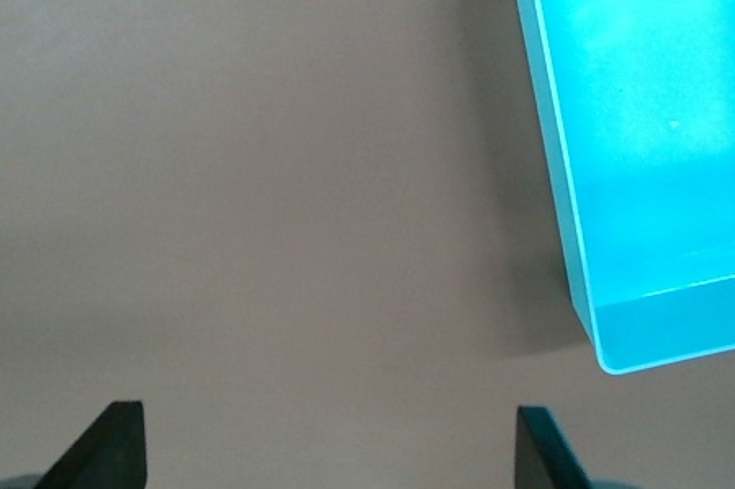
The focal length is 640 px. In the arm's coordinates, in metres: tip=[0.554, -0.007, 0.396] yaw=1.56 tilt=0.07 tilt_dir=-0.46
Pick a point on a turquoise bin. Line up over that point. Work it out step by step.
Turquoise bin: pixel (550, 146)
Spot straight below the gripper: (373, 177)
Gap right in the picture: about 0.144 m
Gap up in the picture: about 0.032 m
Picture right, in the arm's axes = (cos(yaw), sin(yaw)) = (cos(1.56), sin(1.56)) = (0.011, 1.000)
Picture up, in the arm's axes = (-sin(yaw), cos(yaw)) = (-1.000, 0.011)
Move = gap right * picture right + gap up * picture up = 0.144 * (0.011, 1.000) + 0.032 * (-1.000, 0.011) = (-0.030, 0.144) m
New position = tip + move = (0.554, -0.007) + (-0.030, 0.144) = (0.524, 0.137) m
Length of the move = sqrt((-0.030)^2 + 0.144^2) = 0.147 m
Lined up already (within 0.02 m)? 0.147 >= 0.02, so no
